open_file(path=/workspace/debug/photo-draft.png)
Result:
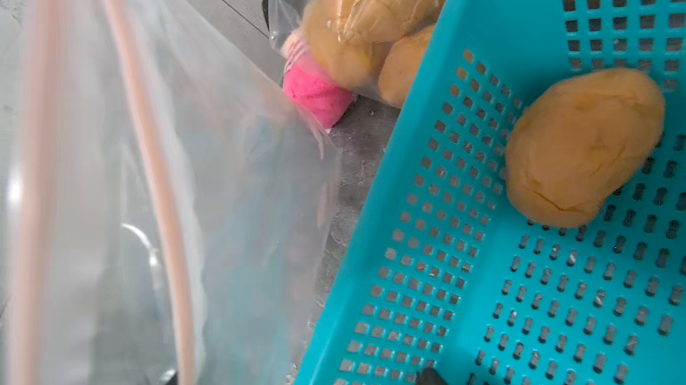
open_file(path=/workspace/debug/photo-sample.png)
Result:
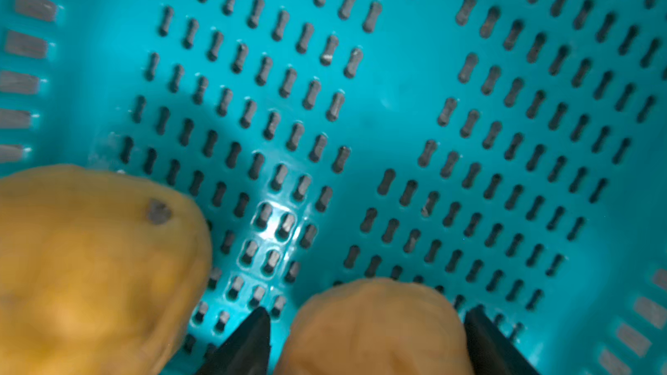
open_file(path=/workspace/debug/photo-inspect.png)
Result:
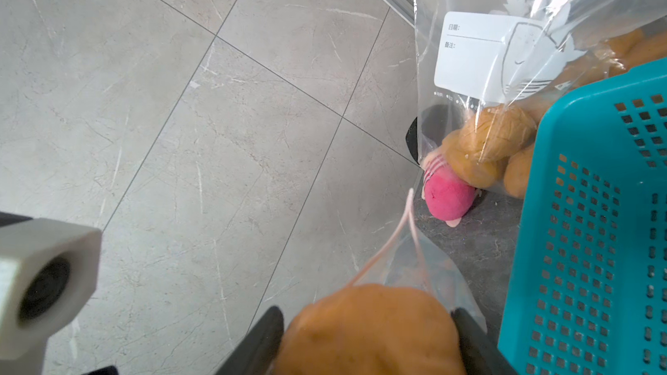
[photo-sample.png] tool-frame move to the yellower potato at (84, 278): 65 mm to the left; 38 mm up; 18 mm back.
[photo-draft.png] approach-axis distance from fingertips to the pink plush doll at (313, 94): 285 mm.
